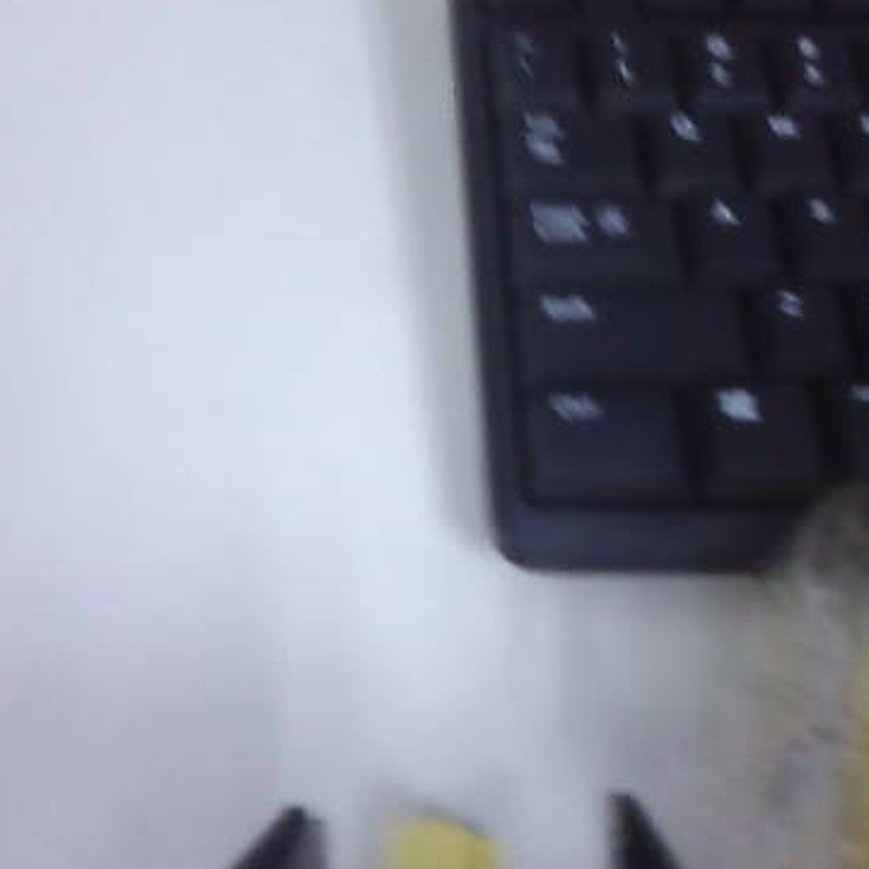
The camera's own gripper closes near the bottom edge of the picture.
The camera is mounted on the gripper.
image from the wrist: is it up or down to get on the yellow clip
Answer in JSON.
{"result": "down"}
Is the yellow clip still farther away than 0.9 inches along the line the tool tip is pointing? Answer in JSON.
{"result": true}
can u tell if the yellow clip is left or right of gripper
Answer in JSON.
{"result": "left"}
